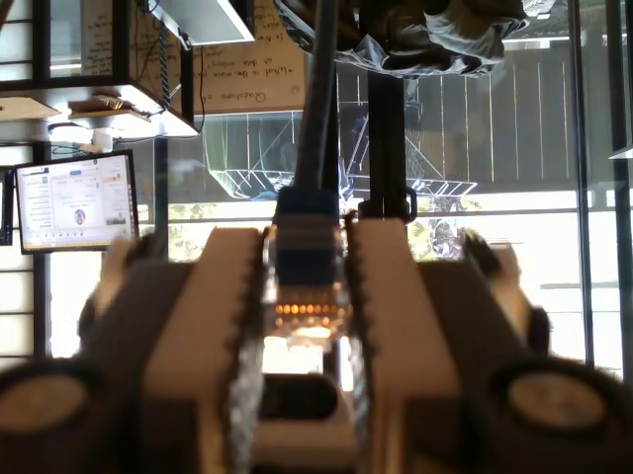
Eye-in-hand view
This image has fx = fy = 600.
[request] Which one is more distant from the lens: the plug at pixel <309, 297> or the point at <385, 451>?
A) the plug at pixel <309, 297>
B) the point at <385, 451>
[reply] A) the plug at pixel <309, 297>
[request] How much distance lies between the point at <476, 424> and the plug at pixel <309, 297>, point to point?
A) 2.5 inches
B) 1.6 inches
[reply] B) 1.6 inches
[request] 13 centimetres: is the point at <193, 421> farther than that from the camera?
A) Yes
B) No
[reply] B) No
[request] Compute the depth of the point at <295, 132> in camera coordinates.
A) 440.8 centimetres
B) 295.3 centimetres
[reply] B) 295.3 centimetres
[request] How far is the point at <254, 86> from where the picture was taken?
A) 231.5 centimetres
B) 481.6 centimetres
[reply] A) 231.5 centimetres
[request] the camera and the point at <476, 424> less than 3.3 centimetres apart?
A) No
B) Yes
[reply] A) No
